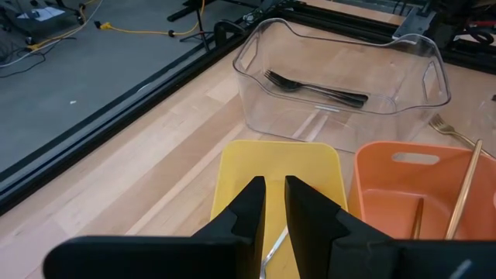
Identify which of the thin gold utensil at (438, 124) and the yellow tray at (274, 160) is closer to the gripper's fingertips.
yellow tray
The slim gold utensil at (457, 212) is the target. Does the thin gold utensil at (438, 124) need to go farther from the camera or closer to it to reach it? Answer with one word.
closer
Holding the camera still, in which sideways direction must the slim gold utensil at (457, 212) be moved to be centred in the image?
left
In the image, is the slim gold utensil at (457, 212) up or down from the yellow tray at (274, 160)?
down
